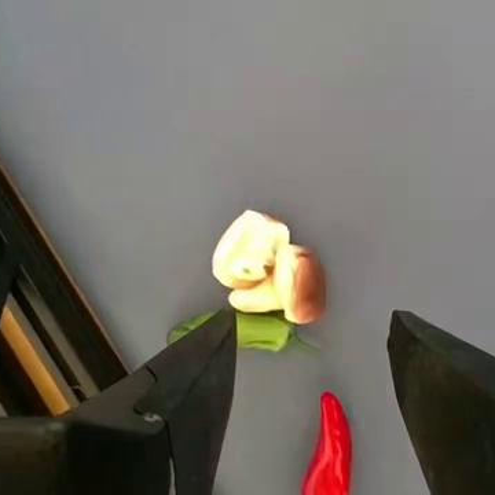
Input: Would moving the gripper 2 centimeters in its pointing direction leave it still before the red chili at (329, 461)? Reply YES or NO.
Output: YES
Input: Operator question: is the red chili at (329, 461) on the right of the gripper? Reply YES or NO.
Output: YES
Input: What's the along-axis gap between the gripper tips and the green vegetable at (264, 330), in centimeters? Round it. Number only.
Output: 6
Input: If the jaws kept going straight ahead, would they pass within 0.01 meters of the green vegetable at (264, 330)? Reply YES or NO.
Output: NO
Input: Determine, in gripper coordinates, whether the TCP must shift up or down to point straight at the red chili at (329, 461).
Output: down
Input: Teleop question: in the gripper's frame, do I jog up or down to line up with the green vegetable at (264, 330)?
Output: down
